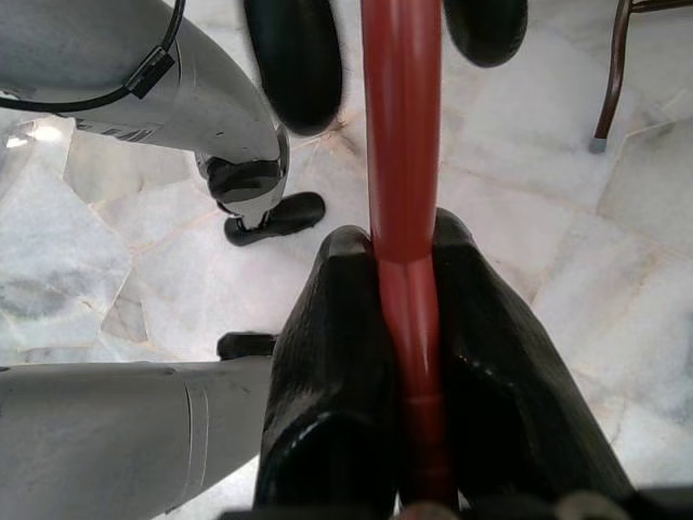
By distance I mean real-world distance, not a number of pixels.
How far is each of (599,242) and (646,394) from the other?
0.850 feet

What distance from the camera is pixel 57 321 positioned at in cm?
83.5

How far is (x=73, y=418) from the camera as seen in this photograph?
19.9 cm

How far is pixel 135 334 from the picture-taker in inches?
31.80

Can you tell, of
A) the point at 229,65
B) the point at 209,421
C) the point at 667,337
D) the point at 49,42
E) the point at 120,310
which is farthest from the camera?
the point at 120,310

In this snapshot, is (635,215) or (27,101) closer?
(27,101)

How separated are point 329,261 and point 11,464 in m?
0.19

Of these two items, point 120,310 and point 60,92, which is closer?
point 60,92

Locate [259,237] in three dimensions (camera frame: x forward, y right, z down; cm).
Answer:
(76.6, -15.4, -2.5)

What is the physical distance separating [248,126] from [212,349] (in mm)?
522

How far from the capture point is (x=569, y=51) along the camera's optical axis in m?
0.86

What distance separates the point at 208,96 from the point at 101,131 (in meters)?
0.07

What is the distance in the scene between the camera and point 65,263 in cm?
85.9

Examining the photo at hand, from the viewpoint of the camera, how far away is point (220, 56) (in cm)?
31.6

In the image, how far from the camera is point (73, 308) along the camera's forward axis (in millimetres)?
837

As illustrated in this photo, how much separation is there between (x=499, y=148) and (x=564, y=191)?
13.9 cm

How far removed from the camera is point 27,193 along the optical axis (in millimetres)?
902

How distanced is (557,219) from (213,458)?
28.15 inches

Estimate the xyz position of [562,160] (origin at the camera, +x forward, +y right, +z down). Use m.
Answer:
(0.806, 0.395, -0.168)

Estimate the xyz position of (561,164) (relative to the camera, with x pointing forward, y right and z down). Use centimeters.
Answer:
(80.4, 39.2, -16.1)

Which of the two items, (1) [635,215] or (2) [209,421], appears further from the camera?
(1) [635,215]

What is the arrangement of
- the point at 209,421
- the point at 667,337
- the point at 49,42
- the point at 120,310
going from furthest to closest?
the point at 120,310
the point at 667,337
the point at 209,421
the point at 49,42

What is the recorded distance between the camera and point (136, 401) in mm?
226
